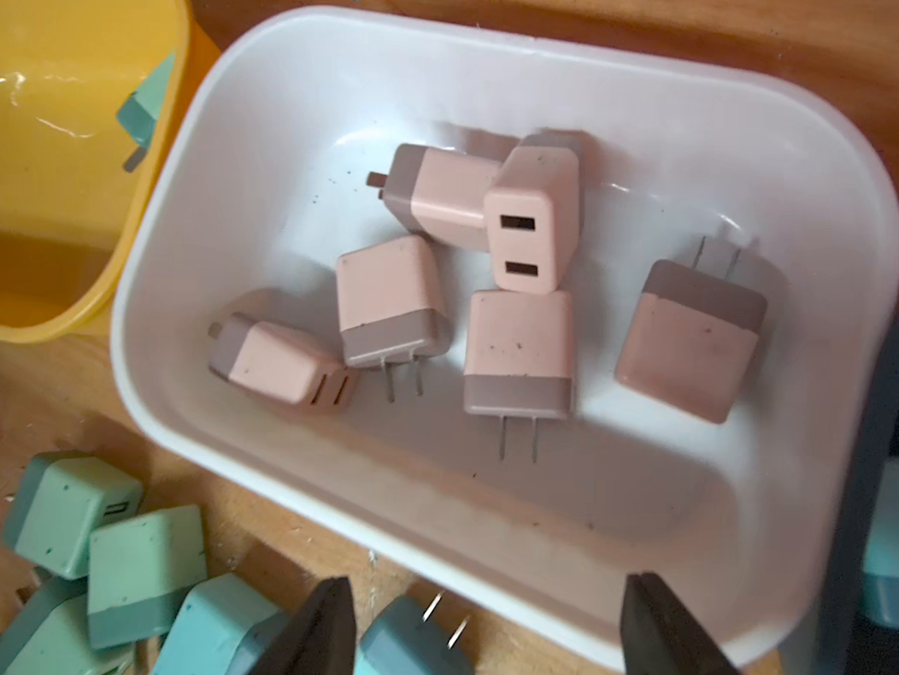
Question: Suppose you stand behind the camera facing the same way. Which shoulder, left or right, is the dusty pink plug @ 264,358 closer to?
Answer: Left.

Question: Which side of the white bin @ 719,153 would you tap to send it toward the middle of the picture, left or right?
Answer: Right.

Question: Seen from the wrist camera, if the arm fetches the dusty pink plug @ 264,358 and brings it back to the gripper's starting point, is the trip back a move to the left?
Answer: No.

